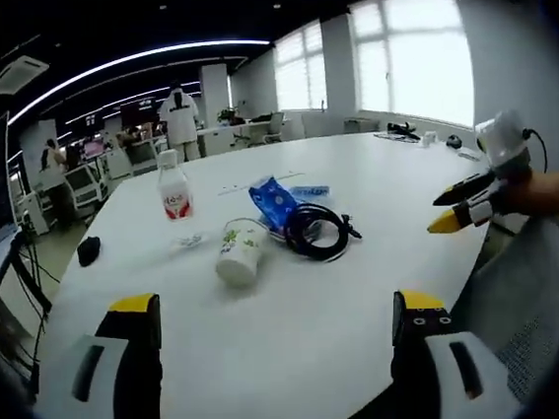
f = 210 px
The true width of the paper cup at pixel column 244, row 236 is 2 in.
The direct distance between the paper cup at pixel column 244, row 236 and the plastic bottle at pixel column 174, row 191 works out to 6 in.
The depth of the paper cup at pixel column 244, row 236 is 11 in.
